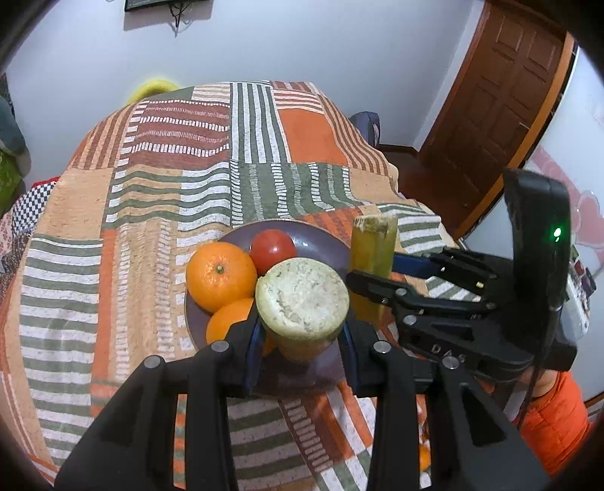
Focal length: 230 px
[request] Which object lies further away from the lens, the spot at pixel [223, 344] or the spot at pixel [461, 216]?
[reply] The spot at pixel [461, 216].
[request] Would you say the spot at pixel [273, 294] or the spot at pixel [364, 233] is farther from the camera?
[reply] That's the spot at pixel [364, 233].
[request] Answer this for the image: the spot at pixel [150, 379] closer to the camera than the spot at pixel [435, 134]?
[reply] yes
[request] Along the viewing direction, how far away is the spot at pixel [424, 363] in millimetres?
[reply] The camera is 67 mm from the spot at pixel [424, 363].
